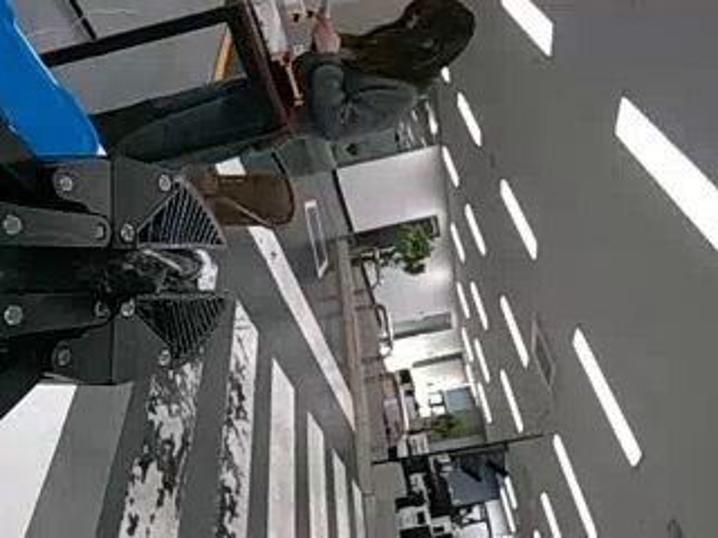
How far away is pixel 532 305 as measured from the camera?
6.33m

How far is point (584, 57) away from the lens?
11.447 feet

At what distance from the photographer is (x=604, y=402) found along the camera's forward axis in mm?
4292

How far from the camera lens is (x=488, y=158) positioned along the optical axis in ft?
22.91

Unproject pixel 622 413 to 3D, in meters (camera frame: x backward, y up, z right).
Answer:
(-4.063, -1.237, 2.251)

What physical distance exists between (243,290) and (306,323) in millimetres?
1926

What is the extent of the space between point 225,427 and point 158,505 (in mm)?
808

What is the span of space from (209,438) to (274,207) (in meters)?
1.27

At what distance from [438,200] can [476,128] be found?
3.77 m

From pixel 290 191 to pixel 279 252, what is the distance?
2750mm

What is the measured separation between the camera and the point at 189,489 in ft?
7.41

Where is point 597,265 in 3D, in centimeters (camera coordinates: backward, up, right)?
(-396.6, 2.8, 198.5)

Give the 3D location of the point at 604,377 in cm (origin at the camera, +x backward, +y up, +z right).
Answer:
(-430.2, -98.3, 221.6)

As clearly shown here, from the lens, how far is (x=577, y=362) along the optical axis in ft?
16.22

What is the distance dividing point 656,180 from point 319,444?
11.927 ft

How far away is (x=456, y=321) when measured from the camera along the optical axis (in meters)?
11.09

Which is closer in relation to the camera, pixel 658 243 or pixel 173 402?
pixel 173 402

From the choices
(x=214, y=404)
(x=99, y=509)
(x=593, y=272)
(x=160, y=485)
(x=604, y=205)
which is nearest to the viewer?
(x=99, y=509)

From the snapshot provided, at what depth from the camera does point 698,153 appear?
2.35 meters

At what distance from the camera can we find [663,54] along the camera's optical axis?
2.47 meters

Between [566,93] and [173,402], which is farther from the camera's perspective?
[566,93]

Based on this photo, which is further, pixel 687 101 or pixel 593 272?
pixel 593 272

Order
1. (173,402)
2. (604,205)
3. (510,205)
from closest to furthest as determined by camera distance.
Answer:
(173,402) → (604,205) → (510,205)
